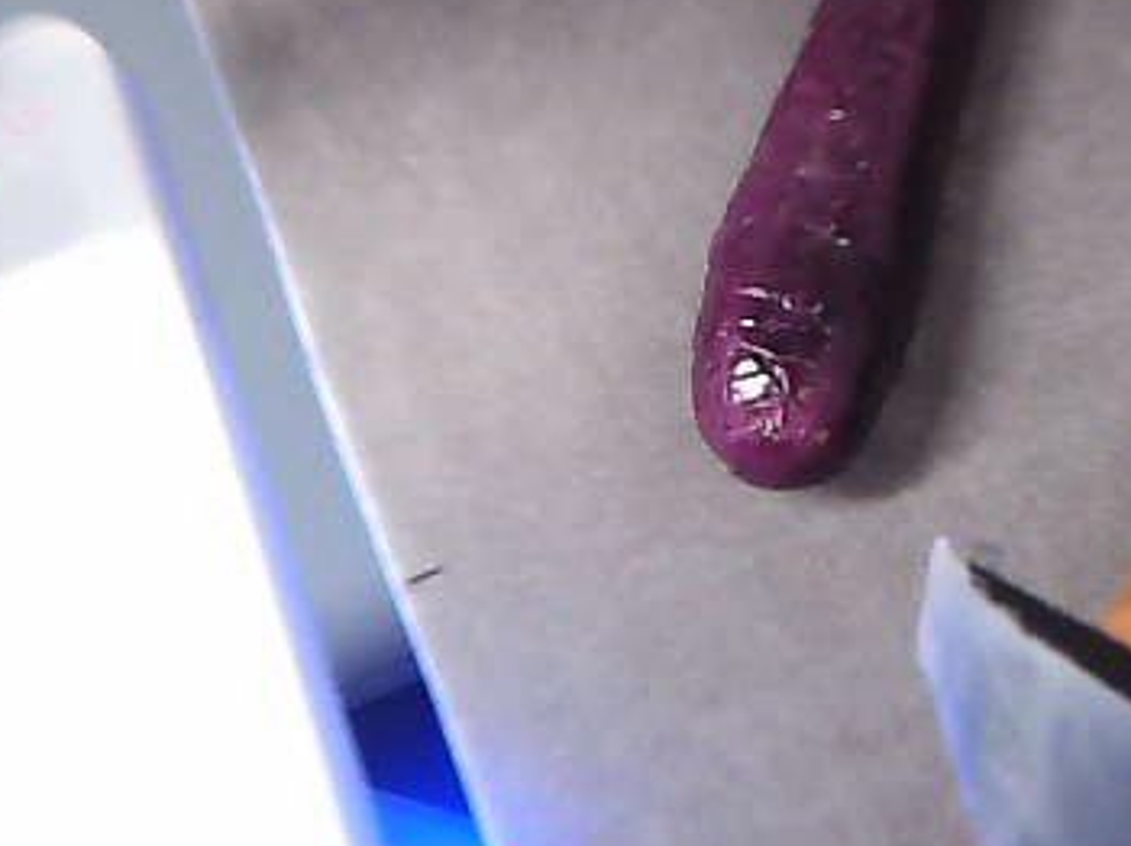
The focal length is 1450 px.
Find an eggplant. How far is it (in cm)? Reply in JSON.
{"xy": [845, 172], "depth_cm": 30.3}
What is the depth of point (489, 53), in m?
0.383
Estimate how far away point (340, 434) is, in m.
0.364
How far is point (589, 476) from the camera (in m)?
0.338
